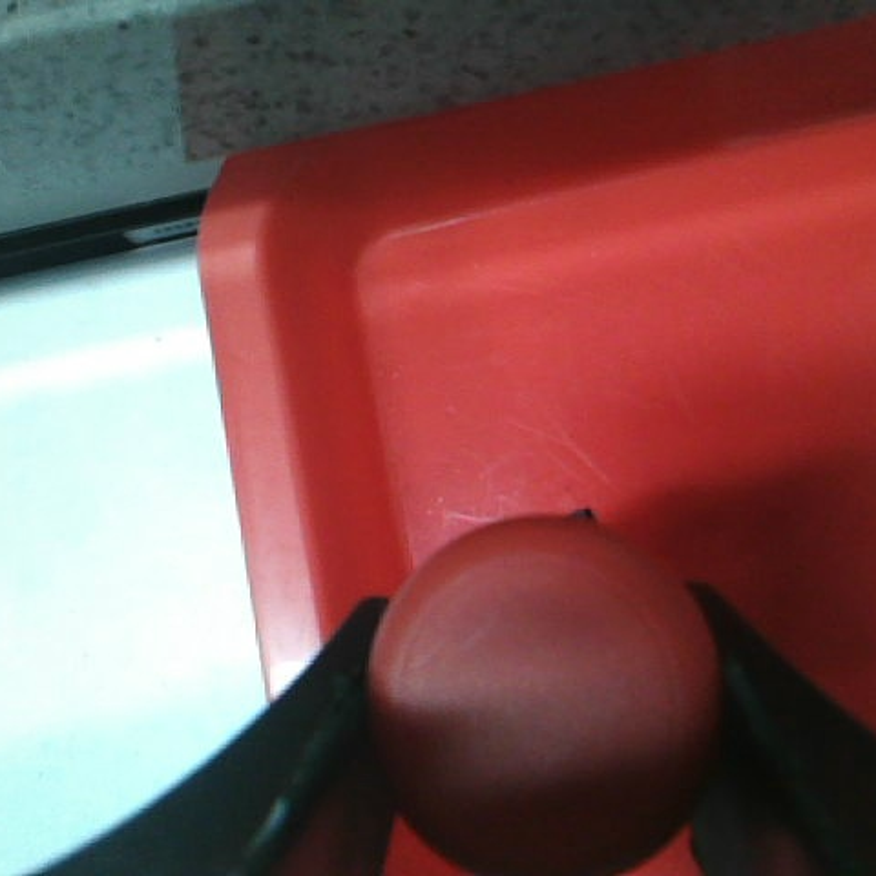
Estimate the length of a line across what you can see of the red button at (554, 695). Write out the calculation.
Real span ~ 3.4 cm
Edges: (373, 695), (719, 695)
Apparent span = 719 - 373 = 346 px
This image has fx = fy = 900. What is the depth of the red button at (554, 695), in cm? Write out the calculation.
Depth = focal length * real span / apparent span = 900 * 3.4 / 346 = 8.8 cm
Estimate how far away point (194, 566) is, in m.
0.197
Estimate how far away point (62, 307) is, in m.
0.208
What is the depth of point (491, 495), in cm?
19.3
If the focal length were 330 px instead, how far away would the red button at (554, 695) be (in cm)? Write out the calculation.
Depth = focal length * real span / apparent span = 330 * 3.4 / 346 = 3.2 cm
